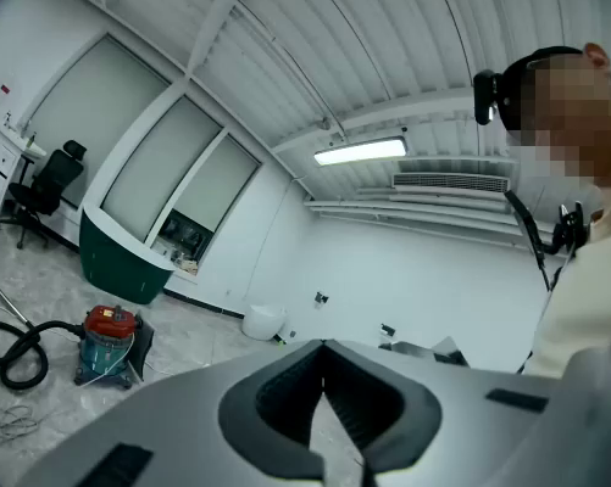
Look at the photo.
### point (200, 330) or point (184, 294) nearer to camera
point (200, 330)

### Roughly how much farther back than point (425, 146) is point (242, 278) (meters)? Just the number.
1.45

### How long would a straight line from point (242, 278) to point (454, 208) be (meters)? Just the number.
3.20

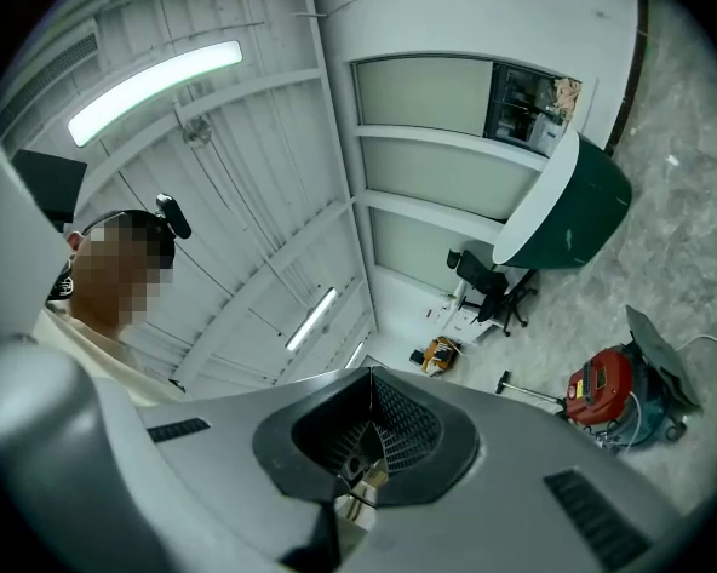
### point (470, 294) or point (370, 116) nearer to camera
point (370, 116)

### How long would a straight line from point (264, 355) to point (470, 294) be (meters)? Just the number.
3.29

